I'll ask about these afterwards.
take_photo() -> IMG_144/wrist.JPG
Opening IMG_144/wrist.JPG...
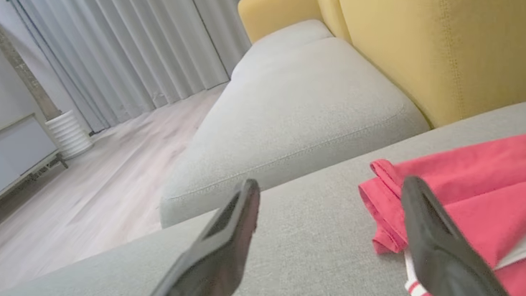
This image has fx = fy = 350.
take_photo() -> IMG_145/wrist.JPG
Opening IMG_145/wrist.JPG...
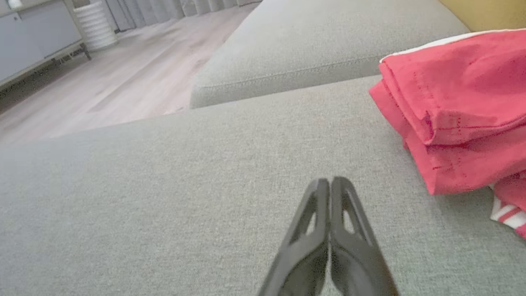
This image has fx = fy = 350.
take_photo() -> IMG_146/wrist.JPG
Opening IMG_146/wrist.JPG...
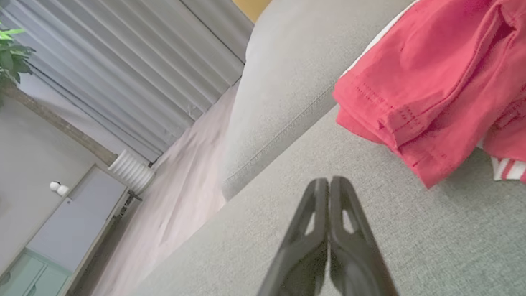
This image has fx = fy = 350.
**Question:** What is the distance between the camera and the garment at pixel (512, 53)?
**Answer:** Approximately 0.16 m

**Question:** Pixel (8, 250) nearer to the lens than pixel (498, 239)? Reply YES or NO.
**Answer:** NO

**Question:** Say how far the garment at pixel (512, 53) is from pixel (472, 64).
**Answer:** Approximately 0.02 m

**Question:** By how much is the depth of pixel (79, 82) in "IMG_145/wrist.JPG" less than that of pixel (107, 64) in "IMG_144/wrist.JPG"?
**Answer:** 1.45 m

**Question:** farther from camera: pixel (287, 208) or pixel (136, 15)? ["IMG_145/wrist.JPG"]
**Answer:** Pixel (136, 15)

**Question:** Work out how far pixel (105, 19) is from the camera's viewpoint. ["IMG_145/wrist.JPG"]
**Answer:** Approximately 3.50 m

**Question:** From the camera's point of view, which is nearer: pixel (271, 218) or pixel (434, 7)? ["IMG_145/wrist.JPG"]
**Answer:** Pixel (271, 218)

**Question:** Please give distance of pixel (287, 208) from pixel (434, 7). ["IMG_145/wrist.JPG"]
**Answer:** Approximately 0.67 m

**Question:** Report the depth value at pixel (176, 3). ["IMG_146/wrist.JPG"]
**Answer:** Approximately 3.72 m

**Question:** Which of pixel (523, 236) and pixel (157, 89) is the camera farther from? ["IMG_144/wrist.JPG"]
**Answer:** Pixel (157, 89)

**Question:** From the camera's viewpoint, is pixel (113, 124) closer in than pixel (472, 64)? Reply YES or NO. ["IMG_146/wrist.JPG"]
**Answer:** NO

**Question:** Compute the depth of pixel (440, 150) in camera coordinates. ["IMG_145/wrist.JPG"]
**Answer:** Approximately 0.19 m

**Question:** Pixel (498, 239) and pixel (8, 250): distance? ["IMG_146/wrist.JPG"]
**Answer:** Approximately 3.18 m

